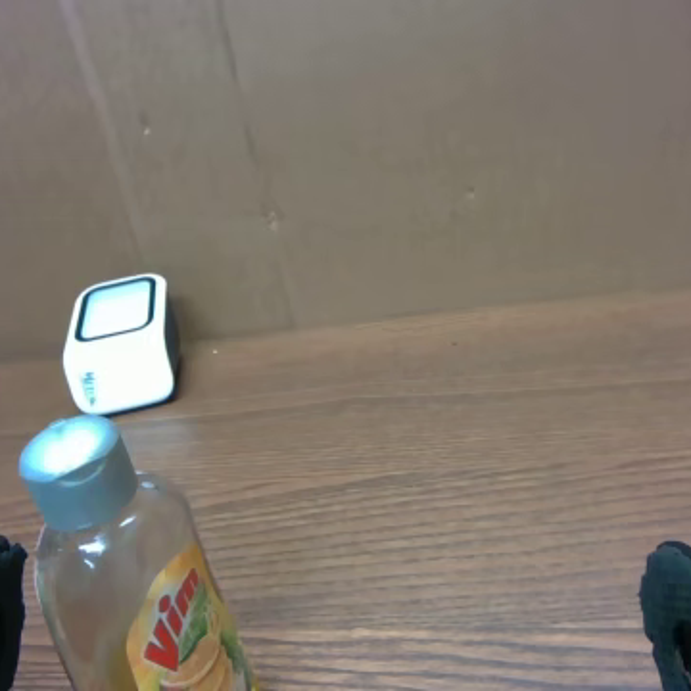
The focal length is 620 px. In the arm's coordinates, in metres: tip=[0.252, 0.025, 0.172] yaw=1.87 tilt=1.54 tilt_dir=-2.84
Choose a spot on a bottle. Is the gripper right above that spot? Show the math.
Bottle: at (131, 574)
Spot straight below the gripper: below the picture
Error right in the picture ≈ -0.082 m
Error up in the picture ≈ 0.076 m
Picture right, in the arm's axes = (cos(yaw), sin(yaw)) = (cos(1.87), sin(1.87)) = (-0.295, 0.956)
Picture up, in the arm's axes = (-sin(yaw), cos(yaw)) = (-0.956, -0.295)
Move = error right * picture right + error up * picture up = -0.082 * (-0.295, 0.956) + 0.076 * (-0.956, -0.295) = (-0.048, -0.101) m
Target = tip + move = (0.252, 0.025) + (-0.048, -0.101) = (0.204, -0.076) m
Distance to move = sqrt((-0.048)^2 + (-0.101)^2) = 0.112 m
Lined up (within 0.02 m)? 0.112 >= 0.02, so no
